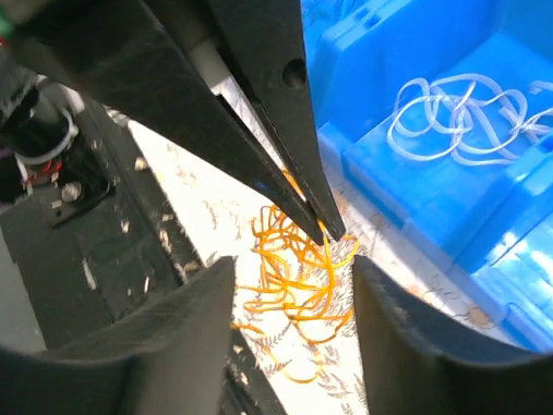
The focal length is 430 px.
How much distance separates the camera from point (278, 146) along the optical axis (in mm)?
136

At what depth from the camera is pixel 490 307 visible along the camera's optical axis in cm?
26.3

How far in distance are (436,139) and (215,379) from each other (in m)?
0.31

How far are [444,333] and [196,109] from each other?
7.9cm

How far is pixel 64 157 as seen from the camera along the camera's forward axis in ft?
1.44

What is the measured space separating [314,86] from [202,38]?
0.22 m

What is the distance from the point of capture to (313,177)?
147 mm

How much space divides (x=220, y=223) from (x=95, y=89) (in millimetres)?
286

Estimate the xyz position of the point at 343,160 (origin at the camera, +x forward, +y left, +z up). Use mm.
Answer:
(319, -50, 35)

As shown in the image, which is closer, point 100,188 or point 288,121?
point 288,121

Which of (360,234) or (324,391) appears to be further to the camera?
(360,234)

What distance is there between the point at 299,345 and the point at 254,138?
0.22 meters

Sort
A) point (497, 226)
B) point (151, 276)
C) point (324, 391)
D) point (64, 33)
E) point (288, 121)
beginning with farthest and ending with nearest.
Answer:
point (151, 276) → point (324, 391) → point (497, 226) → point (288, 121) → point (64, 33)

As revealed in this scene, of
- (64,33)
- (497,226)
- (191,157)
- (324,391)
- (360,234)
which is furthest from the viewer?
(191,157)

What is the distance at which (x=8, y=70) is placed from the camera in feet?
1.16

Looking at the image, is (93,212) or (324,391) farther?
(93,212)

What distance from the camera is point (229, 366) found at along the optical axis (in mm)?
326

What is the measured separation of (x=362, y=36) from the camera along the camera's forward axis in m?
0.29

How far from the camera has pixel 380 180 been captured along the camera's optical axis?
11.76 inches

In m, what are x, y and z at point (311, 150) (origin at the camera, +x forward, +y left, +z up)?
(0.140, -0.011, 0.018)

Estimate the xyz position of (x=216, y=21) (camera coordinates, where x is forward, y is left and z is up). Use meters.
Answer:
(0.094, 0.013, 0.041)

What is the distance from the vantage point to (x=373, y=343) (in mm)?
107

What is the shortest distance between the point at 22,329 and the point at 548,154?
0.41 m
